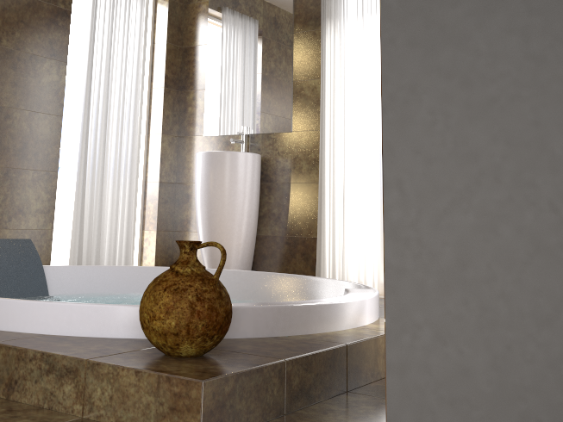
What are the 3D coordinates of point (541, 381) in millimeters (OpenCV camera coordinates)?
(219, 139, 696)

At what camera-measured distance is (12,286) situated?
3383 millimetres

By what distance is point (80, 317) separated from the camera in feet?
7.01

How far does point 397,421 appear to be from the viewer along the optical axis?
762mm

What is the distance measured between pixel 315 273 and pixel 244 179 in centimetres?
76

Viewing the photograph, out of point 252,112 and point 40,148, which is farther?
point 252,112

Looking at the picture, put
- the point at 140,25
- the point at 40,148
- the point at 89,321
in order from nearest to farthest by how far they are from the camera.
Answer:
1. the point at 89,321
2. the point at 40,148
3. the point at 140,25

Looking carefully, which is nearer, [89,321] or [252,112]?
[89,321]

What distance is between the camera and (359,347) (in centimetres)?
228

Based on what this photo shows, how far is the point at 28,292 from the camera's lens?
3.44m

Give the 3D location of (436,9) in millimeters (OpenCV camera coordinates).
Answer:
(158, -201, 741)

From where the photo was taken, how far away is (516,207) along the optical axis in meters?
0.70

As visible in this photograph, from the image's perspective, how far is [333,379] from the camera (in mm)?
2140

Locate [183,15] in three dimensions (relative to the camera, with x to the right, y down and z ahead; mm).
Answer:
(-782, -1547, 5772)

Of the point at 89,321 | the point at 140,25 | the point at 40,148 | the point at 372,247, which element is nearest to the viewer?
the point at 89,321

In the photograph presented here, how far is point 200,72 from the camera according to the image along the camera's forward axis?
18.6 ft

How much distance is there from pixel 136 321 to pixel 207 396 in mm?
554

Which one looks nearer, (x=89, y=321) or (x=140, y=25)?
(x=89, y=321)

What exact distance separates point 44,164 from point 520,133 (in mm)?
4287

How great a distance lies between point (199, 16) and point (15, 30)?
172 centimetres

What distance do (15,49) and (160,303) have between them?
3.10 meters

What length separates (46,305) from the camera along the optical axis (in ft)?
7.05

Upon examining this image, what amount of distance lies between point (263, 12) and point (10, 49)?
6.26ft
